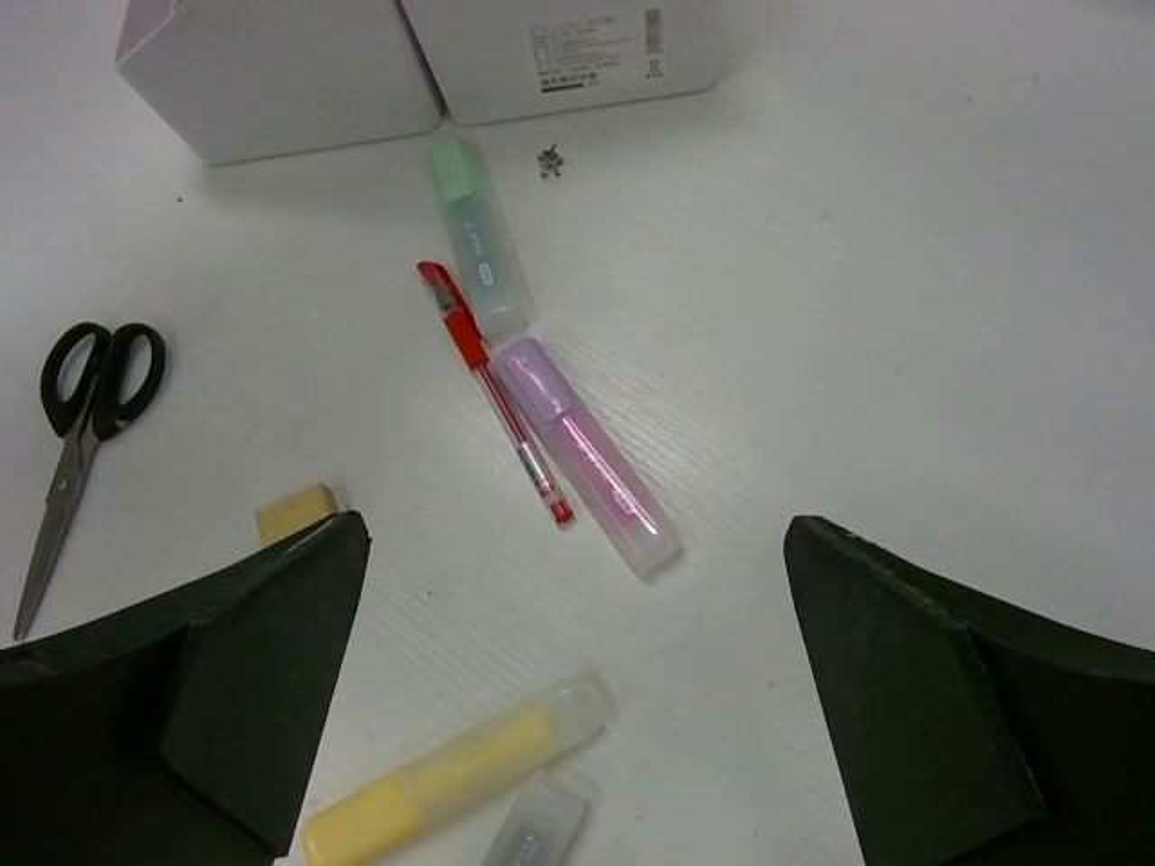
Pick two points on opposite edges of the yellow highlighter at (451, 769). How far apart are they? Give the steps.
Physical size ≈ 2.5 cm
Edges: (439, 747), (473, 809)
Size in the image = √((473 - 439)² + (809 - 747)²) = 71 px
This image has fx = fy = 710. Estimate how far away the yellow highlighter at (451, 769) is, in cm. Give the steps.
Depth = focal length × physical size / size in the image = 710 × 2.5 / 71 = 25.0 cm
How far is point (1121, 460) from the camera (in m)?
0.277
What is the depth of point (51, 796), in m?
0.063
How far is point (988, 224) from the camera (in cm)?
32.0
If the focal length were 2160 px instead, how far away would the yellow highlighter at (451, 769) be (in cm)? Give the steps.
Depth = focal length × physical size / size in the image = 2160 × 2.5 / 71 = 76.1 cm
